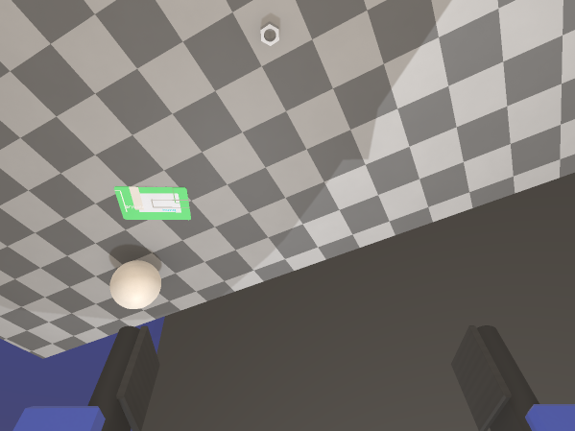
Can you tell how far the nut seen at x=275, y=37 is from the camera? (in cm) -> The nut seen at x=275, y=37 sits about 33 centimetres away.
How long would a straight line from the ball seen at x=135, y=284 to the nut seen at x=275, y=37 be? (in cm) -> Roughly 35 centimetres.
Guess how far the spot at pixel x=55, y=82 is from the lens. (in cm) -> 35 centimetres from the camera.
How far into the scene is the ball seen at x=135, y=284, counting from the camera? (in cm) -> Around 48 centimetres.
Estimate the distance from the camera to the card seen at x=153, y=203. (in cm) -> Somewhere near 46 centimetres.
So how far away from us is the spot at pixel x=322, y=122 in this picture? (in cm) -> 39 centimetres, roughly.
